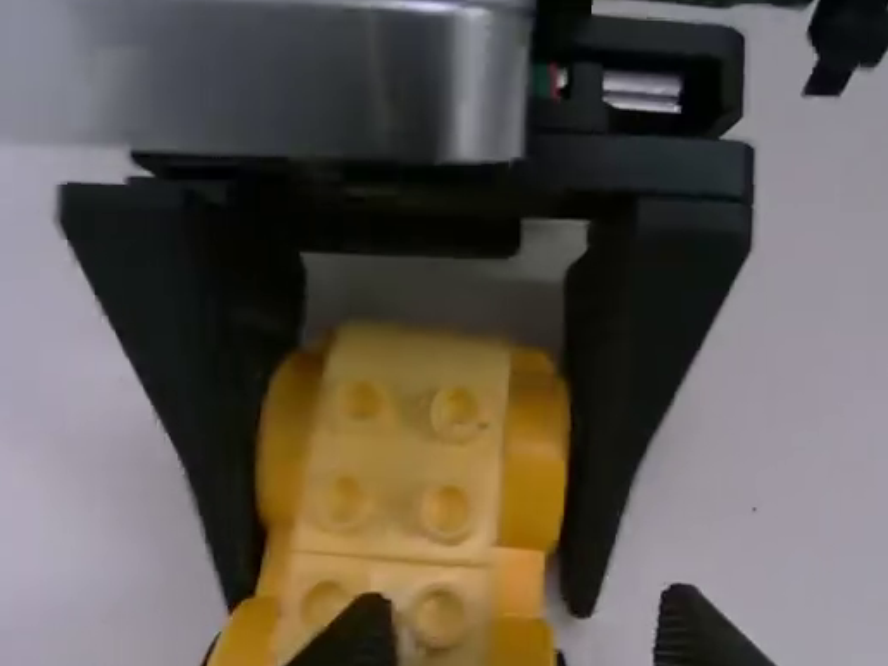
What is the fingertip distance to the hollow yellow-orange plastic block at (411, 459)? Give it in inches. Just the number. 1.3
